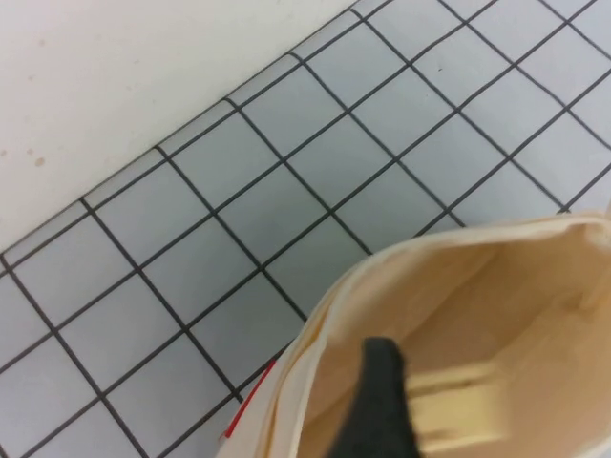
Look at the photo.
Q1. Estimate depth: point (410, 189). No need to be exact.
A1. The camera is 14 inches from point (410, 189).

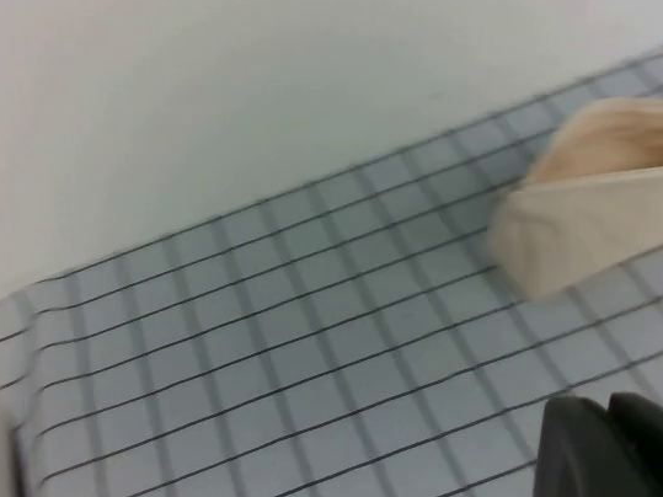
Q2. Estimate depth: point (559, 68). No need to be exact.
A2. The camera is 29 inches from point (559, 68).

